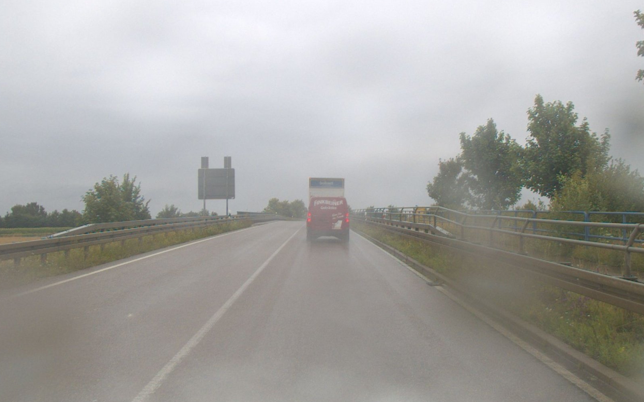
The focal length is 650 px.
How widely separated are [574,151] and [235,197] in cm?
3172

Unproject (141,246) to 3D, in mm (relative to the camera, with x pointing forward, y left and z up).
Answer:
(21201, 5871, -1434)

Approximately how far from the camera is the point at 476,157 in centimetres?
3914

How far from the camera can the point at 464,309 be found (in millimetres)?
9583

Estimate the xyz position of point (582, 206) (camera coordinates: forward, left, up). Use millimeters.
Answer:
(18115, -7319, -158)

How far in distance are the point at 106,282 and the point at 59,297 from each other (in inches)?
76.9

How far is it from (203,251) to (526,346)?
1491cm

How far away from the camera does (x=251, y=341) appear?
7.22 m

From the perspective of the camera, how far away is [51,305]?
963cm

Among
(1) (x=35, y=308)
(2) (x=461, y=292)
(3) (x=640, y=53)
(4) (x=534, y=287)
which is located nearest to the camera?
(1) (x=35, y=308)

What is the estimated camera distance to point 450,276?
13513 mm

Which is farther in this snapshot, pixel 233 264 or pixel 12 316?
pixel 233 264

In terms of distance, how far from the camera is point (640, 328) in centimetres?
684

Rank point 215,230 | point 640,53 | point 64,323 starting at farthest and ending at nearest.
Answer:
point 215,230, point 640,53, point 64,323

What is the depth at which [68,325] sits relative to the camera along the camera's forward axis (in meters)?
8.03

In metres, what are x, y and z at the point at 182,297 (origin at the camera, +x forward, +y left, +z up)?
(10.62, 2.29, -1.50)

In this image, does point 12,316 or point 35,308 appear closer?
point 12,316

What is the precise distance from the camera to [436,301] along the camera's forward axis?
1049cm

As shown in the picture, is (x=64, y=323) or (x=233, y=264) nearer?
(x=64, y=323)

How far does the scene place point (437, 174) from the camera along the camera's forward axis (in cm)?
5932

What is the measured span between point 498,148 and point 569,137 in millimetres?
12567

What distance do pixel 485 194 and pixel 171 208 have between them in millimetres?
31101

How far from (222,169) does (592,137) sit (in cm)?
3249
